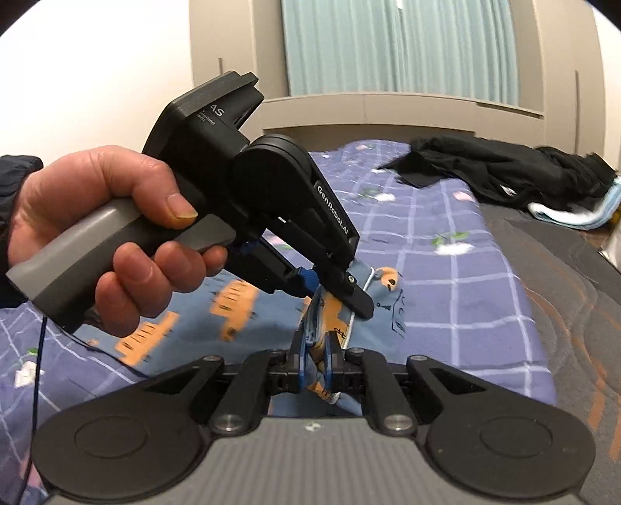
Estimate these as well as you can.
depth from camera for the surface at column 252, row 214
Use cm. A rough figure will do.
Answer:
16 centimeters
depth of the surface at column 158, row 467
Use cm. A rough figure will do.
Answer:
4 centimeters
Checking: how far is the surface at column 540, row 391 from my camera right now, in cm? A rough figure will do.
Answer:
16 centimeters
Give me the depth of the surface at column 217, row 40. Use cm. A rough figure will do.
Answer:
144 centimeters
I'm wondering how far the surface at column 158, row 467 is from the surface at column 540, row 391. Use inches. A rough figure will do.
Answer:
10 inches
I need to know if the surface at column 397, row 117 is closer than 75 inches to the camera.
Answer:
yes
